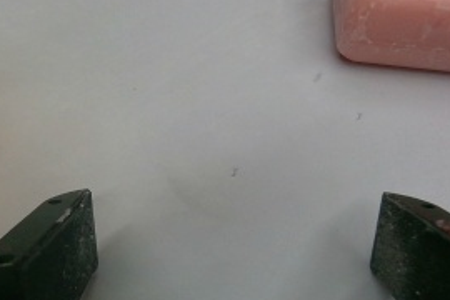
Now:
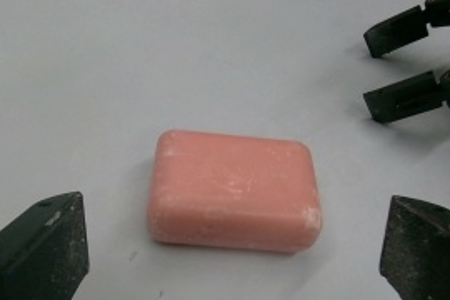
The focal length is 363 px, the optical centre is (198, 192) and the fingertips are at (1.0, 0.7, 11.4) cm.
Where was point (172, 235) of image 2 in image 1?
[376, 45]
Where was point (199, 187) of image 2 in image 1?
out of view
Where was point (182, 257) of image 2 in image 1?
[376, 80]
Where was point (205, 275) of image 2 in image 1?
[410, 99]
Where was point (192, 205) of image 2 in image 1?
out of view
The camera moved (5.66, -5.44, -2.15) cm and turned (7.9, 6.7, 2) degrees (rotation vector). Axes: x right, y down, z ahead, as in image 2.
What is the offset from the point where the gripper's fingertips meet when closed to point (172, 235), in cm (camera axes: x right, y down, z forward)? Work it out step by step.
In image 1: (376, 45)
Lens distortion: small
Corrected for the turn = (376, 45) rotated by (-7.9, -6.7, -2) degrees = (316, 101)
Disparity in x = 316 - 172 = 144 px
Pixels from centre = 316 - 198 = 118 px
Depth = (focal length * move right - pixels from centre * move ahead) / disparity = (363 * 5.66 - 118 * (-2.15)) / 144 = (2054.58 - (-253.7)) / 144 = 2308.28 / 144 = 16.0 cm
Right of the camera = (x - centre x) * depth / focal length = (172 - 198) * 16.0 / 363 = -1.1 cm
Down from the camera = (y - centre y) * depth / focal length = (235 - 192) * 16.0 / 363 = 1.9 cm
Offset = (right, down, depth) - fingertips = (-1.1, 1.9, 16.0) - (1.0, 0.7, 11.4) = (-2.1, 1.2, 4.6) cm
Would the fingertips close on that exact spot? no
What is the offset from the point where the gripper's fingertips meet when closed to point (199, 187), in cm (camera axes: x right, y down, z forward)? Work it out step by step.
In image 1: out of view, so can't triangulate
Depth ≈ 15.5 cm
Right of the camera = (x - centre x) * depth / focal length = (199 - 198) * 15.5 / 363 = 0.0 cm
Down from the camera = (y - centre y) * depth / focal length = (187 - 192) * 15.5 / 363 = -0.2 cm
Offset = (right, down, depth) - fingertips = (0.0, -0.2, 15.5) - (1.0, 0.7, 11.4) = (-1.0, -0.9, 4.1) cm
Would the fingertips close on that exact spot? no
